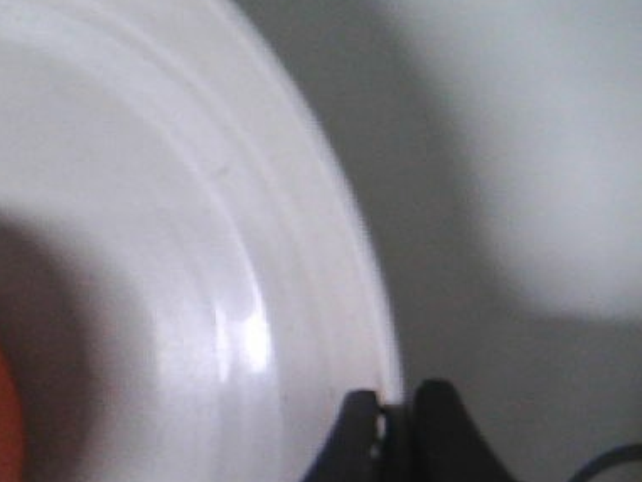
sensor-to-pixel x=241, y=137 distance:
6 inches
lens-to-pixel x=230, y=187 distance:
6 inches
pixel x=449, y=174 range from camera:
6 inches
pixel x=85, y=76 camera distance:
6 inches
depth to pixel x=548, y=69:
6 inches
